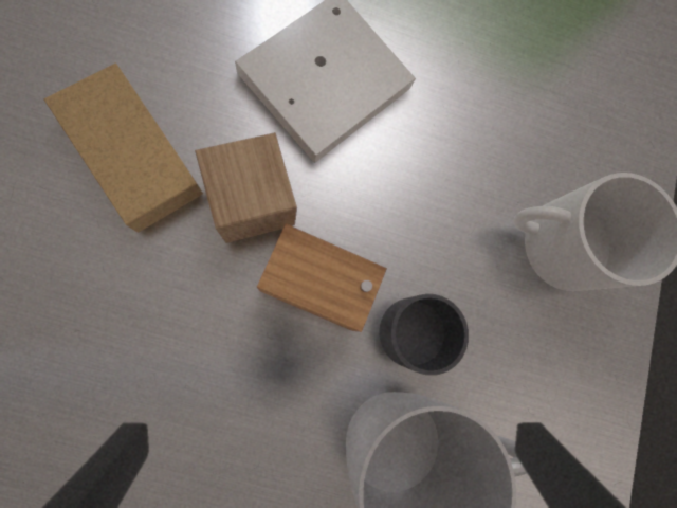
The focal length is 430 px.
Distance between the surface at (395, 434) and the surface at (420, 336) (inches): 3 inches
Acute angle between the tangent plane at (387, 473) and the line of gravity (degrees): 90°
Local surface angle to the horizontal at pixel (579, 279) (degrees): 89°
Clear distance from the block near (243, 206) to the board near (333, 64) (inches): 1 inch
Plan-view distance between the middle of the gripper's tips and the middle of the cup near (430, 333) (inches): 4 inches
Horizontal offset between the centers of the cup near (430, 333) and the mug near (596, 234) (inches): 6 inches
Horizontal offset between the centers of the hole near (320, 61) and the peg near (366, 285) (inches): 7 inches
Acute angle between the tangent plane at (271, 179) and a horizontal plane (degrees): 0°
